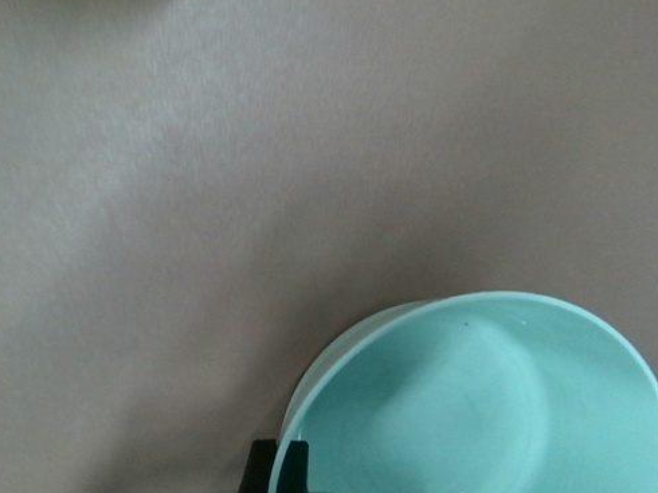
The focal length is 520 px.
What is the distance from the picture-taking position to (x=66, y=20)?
148mm

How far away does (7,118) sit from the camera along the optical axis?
14.7cm

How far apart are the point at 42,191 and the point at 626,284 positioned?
199mm

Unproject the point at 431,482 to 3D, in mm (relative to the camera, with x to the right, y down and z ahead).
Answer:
(37, 85, 184)

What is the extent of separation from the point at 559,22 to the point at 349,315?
119mm

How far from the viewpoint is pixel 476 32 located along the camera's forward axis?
172 mm

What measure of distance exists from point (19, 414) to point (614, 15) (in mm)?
232

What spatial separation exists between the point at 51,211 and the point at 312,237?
0.079 m

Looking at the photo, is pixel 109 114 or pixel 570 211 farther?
pixel 570 211

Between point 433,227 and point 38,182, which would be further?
point 433,227

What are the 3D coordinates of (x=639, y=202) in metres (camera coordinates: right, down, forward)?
(0.110, -0.016, 0.189)

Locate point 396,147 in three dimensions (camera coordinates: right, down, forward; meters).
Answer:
(0.022, -0.032, 0.170)

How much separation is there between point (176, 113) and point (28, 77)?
4.2cm

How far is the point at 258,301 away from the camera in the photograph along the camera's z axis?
6.51 inches

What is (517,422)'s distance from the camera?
186 mm

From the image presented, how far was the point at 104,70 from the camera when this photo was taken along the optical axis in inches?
5.95

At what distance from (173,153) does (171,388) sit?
7.4 cm

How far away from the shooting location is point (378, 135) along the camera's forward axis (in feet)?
0.552

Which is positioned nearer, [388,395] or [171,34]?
[171,34]

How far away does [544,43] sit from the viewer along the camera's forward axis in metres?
0.177

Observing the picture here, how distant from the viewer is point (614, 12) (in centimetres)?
18.0
